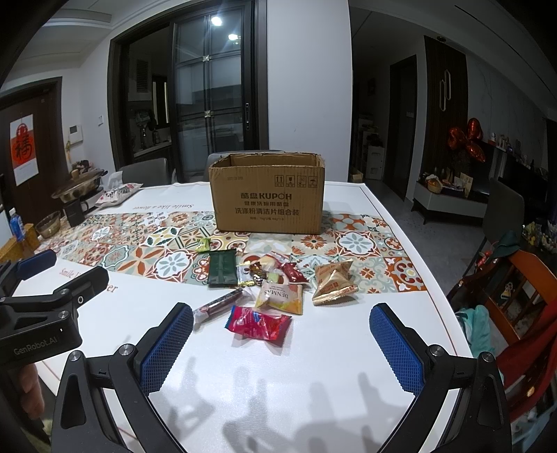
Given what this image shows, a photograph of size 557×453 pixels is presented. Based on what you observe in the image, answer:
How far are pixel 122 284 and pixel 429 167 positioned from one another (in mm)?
2819

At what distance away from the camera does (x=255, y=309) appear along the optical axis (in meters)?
0.293

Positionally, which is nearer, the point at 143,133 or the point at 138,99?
the point at 138,99

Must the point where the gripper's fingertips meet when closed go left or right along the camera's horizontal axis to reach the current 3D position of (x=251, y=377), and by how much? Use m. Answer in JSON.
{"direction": "left", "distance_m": 0.035}

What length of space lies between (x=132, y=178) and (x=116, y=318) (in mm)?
965

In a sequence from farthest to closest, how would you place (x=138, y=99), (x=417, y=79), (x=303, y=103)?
(x=138, y=99) > (x=417, y=79) > (x=303, y=103)

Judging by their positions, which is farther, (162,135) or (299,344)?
(162,135)

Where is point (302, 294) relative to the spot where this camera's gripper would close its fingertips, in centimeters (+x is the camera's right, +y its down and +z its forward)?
(3.0, 4.5, 18.7)

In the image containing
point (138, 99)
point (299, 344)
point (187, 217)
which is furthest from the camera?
point (138, 99)

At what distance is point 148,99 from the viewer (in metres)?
2.055

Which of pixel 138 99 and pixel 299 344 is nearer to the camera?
pixel 299 344

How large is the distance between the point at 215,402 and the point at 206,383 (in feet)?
0.087

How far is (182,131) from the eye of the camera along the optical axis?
1.506m

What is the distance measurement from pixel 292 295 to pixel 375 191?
117.82 inches

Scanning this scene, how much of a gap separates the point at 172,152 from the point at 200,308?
5.831 ft

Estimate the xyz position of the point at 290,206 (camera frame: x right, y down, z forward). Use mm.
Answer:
(17, -66, 426)

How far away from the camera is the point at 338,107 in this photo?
1.251m

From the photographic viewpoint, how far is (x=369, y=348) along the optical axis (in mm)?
230

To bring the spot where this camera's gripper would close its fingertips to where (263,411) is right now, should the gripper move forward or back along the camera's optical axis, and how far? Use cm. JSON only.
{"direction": "forward", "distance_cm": 4.2}

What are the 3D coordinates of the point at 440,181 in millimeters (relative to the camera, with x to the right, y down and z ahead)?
(1774, -660, 1854)

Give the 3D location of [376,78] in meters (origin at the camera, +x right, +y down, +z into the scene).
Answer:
(1.694, -2.883, 2.738)

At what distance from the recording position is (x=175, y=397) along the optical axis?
0.564 feet

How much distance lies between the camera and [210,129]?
149.2 centimetres

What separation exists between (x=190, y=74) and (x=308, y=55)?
936mm

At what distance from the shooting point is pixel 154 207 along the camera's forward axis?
2.072 feet

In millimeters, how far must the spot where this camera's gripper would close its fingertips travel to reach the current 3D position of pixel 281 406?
145

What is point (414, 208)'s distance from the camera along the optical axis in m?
2.290
